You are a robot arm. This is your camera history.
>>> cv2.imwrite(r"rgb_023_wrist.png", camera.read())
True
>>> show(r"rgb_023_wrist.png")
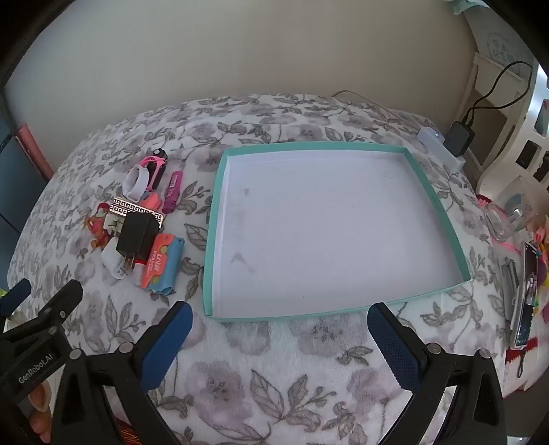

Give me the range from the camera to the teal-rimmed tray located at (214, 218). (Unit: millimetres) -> 230
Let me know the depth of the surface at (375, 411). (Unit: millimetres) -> 139
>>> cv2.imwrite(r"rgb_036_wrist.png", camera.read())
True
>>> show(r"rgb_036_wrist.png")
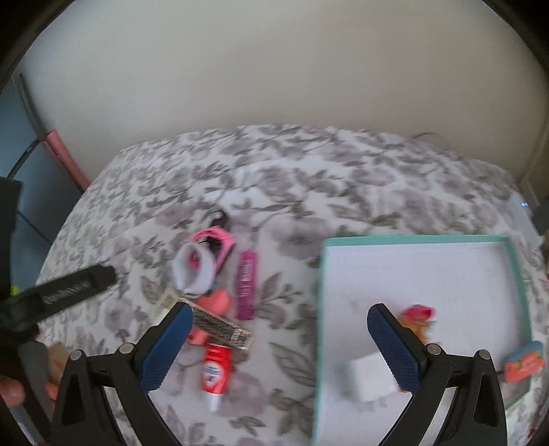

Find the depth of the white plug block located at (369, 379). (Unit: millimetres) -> 137
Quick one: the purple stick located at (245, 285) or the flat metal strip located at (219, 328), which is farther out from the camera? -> purple stick
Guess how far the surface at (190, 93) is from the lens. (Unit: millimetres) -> 419
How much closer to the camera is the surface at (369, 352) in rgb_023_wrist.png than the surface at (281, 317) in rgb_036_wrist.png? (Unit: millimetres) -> 37
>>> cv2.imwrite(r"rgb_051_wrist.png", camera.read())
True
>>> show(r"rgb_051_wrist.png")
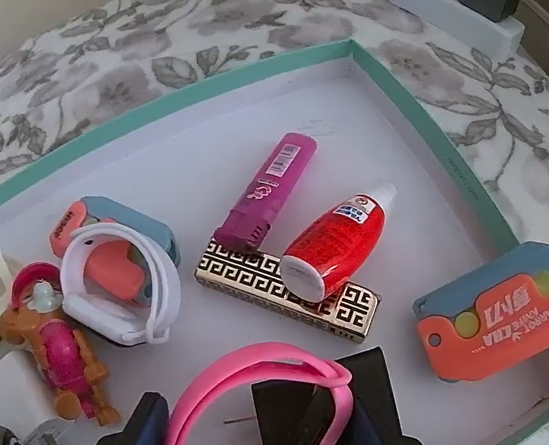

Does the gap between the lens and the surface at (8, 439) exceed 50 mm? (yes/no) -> Yes
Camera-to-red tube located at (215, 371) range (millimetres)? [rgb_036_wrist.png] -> 171
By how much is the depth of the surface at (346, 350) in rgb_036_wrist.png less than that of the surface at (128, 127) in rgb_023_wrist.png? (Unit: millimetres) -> 275
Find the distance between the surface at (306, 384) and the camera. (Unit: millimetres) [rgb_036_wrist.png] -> 168
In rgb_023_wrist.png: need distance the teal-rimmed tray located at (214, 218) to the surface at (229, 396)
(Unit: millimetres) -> 189
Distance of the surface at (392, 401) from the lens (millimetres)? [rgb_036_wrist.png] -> 137
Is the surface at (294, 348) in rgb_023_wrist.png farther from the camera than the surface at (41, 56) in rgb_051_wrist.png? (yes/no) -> No
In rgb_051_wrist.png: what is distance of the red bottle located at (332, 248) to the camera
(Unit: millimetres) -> 144
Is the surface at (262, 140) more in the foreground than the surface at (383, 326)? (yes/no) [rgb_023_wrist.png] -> No
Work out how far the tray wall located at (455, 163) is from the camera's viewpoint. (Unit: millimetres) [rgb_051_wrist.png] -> 175
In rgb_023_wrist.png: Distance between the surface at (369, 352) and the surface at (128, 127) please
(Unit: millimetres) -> 763
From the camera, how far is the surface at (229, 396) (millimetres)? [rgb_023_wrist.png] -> 157
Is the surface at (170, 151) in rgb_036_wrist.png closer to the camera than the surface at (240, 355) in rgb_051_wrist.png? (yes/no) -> No
